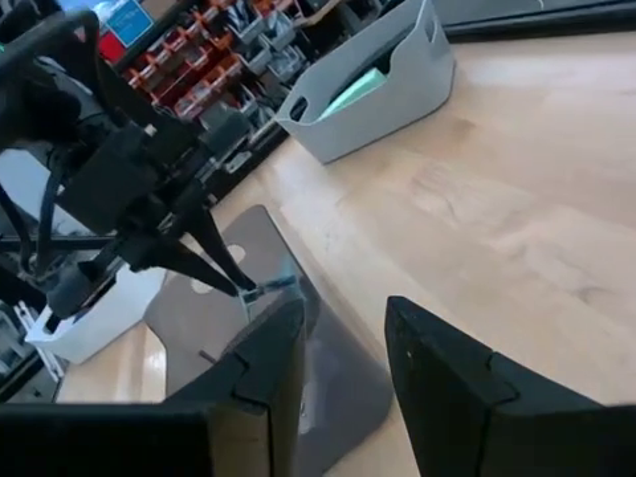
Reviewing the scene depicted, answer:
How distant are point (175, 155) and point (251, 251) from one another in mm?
119

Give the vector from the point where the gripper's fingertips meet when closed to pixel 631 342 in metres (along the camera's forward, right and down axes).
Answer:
(0.080, 0.129, 0.026)

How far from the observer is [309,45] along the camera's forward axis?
89.50 inches

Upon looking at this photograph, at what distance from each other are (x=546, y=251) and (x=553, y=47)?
9.58 inches

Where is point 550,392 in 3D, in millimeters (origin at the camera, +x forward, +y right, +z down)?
(62, 33, 22)

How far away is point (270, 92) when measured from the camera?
2316 mm

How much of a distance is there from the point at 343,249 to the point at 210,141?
6.21 inches

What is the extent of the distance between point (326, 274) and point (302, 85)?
1.041ft

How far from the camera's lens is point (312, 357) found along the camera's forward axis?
31.4cm

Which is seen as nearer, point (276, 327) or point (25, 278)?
point (276, 327)

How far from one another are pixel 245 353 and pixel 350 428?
7.91 inches

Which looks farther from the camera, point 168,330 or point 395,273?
point 168,330

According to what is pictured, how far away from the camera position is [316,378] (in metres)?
0.30

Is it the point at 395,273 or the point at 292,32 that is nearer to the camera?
the point at 395,273

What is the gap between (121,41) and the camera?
6.806ft

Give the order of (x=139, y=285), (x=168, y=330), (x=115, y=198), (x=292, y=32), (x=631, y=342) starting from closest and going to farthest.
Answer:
(x=631, y=342) → (x=115, y=198) → (x=168, y=330) → (x=139, y=285) → (x=292, y=32)

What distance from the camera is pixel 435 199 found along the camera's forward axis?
0.35 metres

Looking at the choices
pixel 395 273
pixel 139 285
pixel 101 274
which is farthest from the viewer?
pixel 139 285

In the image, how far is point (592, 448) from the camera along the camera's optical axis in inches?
1.62

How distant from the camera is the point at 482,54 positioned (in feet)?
1.55

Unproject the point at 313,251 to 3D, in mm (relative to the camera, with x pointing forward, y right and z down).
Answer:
(418, -5, 12)

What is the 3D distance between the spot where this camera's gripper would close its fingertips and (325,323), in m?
0.23

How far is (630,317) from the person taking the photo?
0.645ft

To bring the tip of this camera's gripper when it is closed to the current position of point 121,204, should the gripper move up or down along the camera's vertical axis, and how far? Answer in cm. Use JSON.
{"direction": "up", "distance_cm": 3.8}

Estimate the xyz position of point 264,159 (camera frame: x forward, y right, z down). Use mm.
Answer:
(736, -93, -135)

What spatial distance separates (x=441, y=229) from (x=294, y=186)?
0.28 m

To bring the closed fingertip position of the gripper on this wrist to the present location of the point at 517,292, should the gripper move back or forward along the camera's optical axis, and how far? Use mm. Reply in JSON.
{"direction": "forward", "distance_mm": 134}
